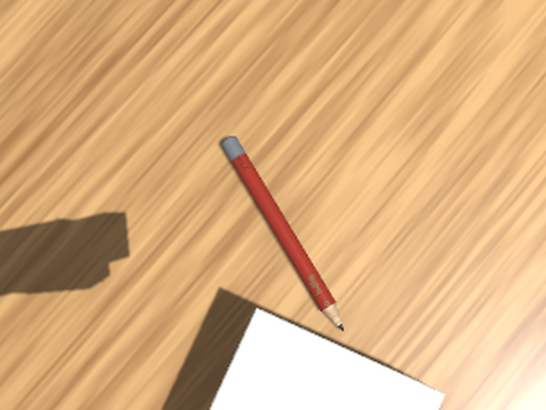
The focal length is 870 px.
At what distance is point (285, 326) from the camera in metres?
0.404

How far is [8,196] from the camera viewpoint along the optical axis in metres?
0.496

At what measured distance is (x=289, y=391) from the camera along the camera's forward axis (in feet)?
1.311

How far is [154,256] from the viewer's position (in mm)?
484

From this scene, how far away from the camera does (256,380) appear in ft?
1.317

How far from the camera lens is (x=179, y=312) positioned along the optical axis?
0.478 meters

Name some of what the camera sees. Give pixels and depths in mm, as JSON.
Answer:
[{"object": "pen", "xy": [281, 230], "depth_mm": 471}]

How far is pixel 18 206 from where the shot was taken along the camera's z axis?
494mm
